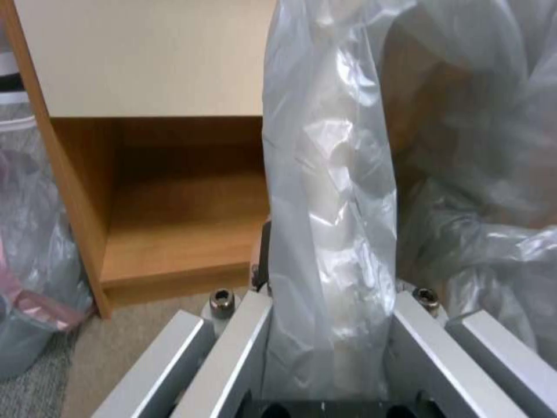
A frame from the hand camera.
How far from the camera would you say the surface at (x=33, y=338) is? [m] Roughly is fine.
Roughly 0.37 m from the viewpoint.
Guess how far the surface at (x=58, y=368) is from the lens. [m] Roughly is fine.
That's 0.41 m.
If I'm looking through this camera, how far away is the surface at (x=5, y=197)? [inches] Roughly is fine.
Depth: 15 in.
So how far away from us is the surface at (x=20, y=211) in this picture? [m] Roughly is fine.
Its depth is about 0.40 m.
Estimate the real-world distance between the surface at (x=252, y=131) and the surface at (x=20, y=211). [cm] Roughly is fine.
They're about 46 cm apart.
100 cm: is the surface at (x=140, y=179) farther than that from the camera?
No
